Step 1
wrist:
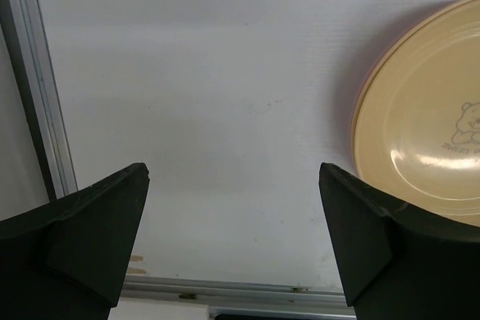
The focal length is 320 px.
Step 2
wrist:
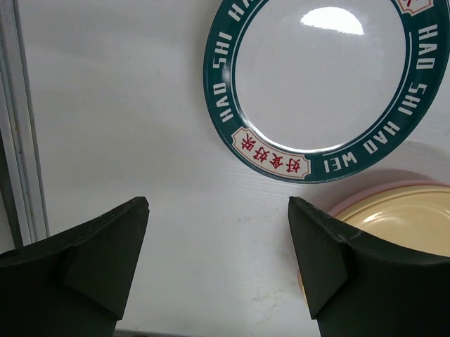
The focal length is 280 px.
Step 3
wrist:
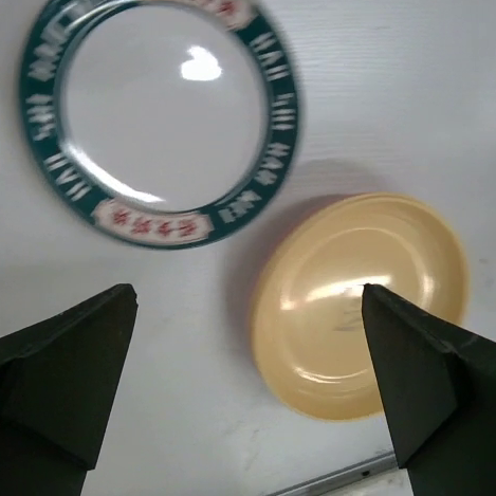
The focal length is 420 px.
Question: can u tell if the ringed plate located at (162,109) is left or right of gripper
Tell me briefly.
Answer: Compared with the jaws, the ringed plate located at (162,109) is off to the left.

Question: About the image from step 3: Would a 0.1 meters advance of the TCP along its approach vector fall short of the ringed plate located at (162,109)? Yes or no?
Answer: Yes

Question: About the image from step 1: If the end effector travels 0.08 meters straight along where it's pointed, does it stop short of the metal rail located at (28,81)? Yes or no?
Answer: Yes

